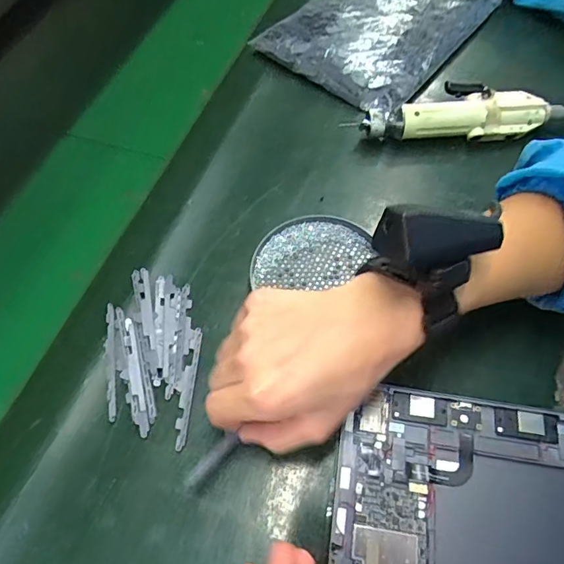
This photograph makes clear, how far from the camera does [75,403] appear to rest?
14.03 inches

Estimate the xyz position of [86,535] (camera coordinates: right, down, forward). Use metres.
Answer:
(-0.130, 0.168, 0.310)

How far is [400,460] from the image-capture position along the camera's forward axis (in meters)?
0.311

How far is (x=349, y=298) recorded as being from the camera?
0.953 feet

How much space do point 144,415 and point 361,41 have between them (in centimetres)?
43.1

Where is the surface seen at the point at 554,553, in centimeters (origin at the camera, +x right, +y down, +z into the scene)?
(16.5, 16.4, 28.5)

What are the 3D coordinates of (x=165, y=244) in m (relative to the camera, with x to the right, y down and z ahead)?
(-0.104, -0.034, 0.420)

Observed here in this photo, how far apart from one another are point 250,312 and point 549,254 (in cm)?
20.6

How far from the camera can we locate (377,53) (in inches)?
19.98

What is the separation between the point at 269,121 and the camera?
49.1 cm

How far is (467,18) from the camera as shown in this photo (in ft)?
1.857

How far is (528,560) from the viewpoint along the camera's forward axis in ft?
0.929

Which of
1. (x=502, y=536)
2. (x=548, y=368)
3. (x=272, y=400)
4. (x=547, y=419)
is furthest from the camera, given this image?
(x=548, y=368)

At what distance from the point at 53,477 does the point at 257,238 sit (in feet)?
0.814

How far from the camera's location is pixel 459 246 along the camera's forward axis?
0.264m

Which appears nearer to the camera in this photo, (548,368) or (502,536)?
(502,536)

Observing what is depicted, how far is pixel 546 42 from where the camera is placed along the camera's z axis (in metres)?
0.586

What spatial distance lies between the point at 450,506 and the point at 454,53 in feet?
1.672

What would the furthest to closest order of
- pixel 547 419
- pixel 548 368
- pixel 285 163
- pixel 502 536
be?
pixel 285 163 > pixel 548 368 > pixel 547 419 > pixel 502 536

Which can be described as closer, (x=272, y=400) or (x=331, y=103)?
(x=272, y=400)

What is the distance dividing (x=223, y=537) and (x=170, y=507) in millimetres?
42

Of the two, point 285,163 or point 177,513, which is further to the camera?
point 285,163

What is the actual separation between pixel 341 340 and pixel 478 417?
12.6cm
